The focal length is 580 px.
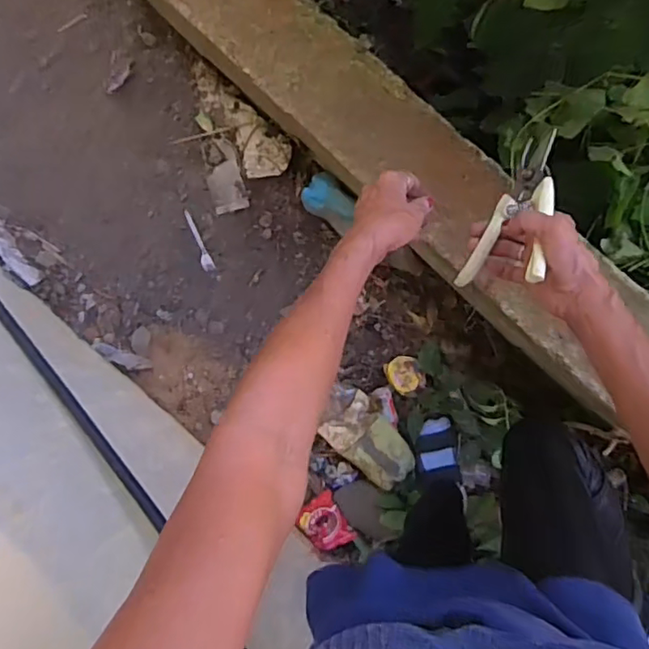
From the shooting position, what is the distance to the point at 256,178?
1.165 meters

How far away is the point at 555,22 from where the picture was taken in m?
0.940

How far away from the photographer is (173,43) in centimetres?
112.7

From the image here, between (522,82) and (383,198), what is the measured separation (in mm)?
728

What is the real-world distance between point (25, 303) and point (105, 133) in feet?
1.248

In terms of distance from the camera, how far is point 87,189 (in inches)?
46.92

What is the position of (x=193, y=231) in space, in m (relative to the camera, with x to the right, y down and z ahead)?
(-0.270, -0.193, 1.195)

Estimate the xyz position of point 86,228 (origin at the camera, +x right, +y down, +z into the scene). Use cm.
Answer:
(-49.4, -19.9, 120.3)

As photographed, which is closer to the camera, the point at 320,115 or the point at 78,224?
the point at 320,115

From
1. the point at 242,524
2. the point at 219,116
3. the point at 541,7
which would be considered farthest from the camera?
the point at 219,116

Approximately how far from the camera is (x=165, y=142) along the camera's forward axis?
116.8 centimetres

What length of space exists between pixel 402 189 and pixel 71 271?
92.5 centimetres

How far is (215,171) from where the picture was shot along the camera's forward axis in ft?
3.834

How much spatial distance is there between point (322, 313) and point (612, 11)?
703 mm

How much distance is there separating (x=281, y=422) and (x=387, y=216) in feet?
0.696

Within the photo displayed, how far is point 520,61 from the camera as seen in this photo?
40.73 inches

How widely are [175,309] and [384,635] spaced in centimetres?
100.9

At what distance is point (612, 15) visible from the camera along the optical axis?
0.794m

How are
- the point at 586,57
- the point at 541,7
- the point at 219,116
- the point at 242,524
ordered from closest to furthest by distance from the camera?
1. the point at 242,524
2. the point at 541,7
3. the point at 586,57
4. the point at 219,116

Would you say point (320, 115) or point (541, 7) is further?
point (320, 115)

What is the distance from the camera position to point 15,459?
76.3 cm

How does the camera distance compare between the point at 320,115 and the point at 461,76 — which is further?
the point at 461,76

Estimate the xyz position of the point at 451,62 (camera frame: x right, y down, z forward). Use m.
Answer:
(0.318, -0.654, 1.444)
